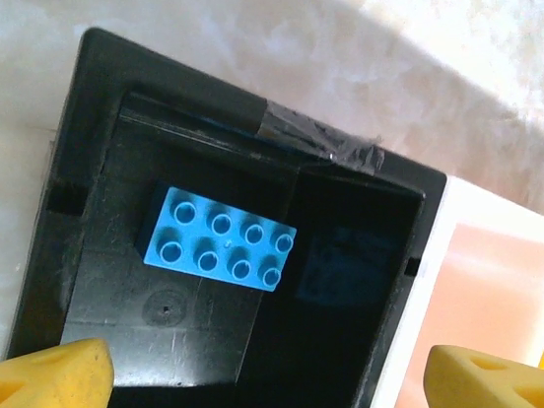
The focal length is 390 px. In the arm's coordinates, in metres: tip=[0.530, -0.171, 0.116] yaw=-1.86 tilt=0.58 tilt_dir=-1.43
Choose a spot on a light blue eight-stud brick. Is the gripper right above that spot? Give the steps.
Light blue eight-stud brick: pixel (222, 239)
Spot straight below the gripper: (176, 272)
Offset right in the picture ≈ 0.020 m
Offset up in the picture ≈ 0.011 m
Picture right, in the arm's axes = (cos(yaw), sin(yaw)) = (cos(-1.86), sin(-1.86)) = (-0.285, -0.958)
Picture up, in the arm's axes = (-sin(yaw), cos(yaw)) = (0.958, -0.285)
Move = offset right × picture right + offset up × picture up = 0.020 × (-0.285, -0.958) + 0.011 × (0.958, -0.285) = (0.005, -0.022) m
New position = tip + move = (0.530, -0.171) + (0.005, -0.022) = (0.535, -0.193) m
Length of the move = √(0.005² + (-0.022)²) = 0.023 m
Lined up (within 0.02 m)? 0.023 ≥ 0.02, so no
